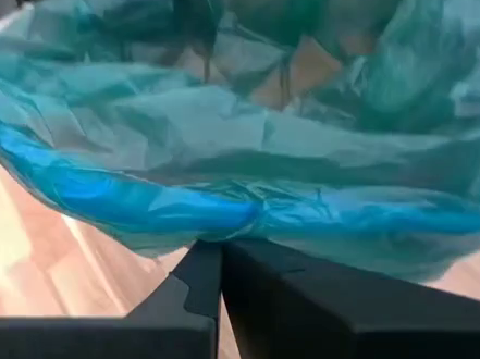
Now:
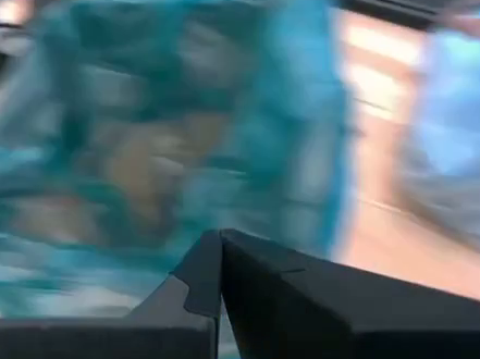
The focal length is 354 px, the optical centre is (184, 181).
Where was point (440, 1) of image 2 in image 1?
out of view
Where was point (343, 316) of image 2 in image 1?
on the gripper
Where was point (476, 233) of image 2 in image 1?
out of view
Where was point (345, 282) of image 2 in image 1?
on the gripper
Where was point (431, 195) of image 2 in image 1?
out of view
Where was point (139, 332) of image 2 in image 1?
on the gripper
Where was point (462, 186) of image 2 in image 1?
out of view
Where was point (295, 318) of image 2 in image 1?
on the gripper
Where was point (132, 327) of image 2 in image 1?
on the gripper
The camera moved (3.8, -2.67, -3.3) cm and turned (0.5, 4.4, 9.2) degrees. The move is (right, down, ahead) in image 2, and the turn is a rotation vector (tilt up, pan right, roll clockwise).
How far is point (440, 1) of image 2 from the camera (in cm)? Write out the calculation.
Same point in image 1: out of view, so can't triangulate
Estimated depth ≈ 45.6 cm
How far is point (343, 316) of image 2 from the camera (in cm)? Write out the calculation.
Same point in image 1: it moves with the camera, so can't triangulate
Estimated depth ≈ 4.4 cm
